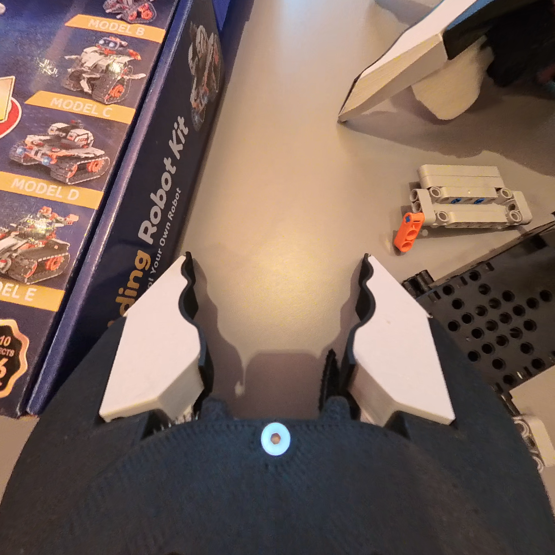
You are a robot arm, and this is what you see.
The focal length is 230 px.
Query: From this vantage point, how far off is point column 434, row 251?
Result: 14.8 cm
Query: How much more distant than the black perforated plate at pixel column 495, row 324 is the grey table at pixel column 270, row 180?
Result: 4.6 cm
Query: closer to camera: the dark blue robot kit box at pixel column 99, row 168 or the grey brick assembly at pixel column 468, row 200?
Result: the dark blue robot kit box
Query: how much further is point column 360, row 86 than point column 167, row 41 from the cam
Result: 3.3 cm
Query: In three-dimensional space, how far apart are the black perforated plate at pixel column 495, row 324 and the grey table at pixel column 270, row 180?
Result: 15.2 cm
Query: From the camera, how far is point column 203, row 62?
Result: 13.9 cm
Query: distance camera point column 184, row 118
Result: 13.1 cm
